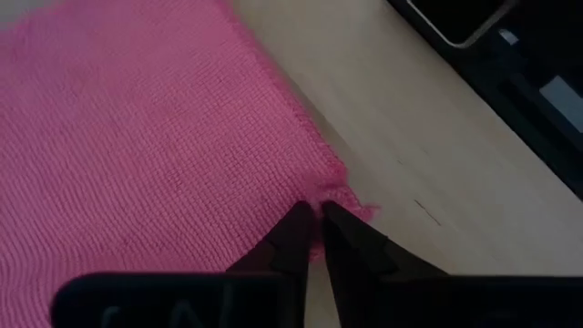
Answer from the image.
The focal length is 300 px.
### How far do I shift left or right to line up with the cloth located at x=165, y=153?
Probably 5.9 centimeters to the left.

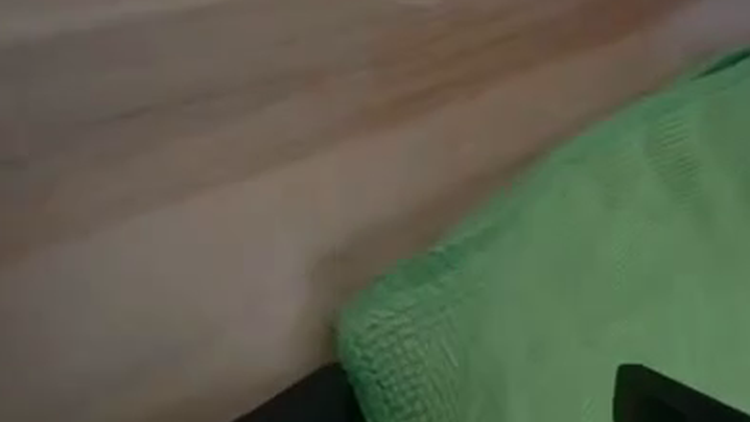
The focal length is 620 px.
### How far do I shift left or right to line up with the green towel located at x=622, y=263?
Probably 3.7 centimeters to the right.

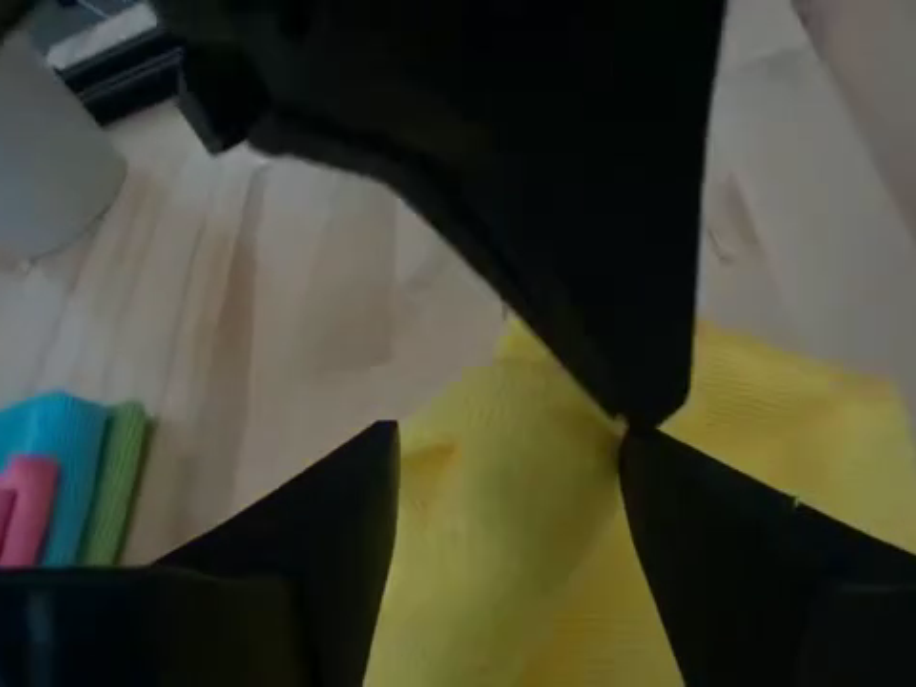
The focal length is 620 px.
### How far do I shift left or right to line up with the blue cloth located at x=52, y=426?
Probably 16.8 centimeters to the left.

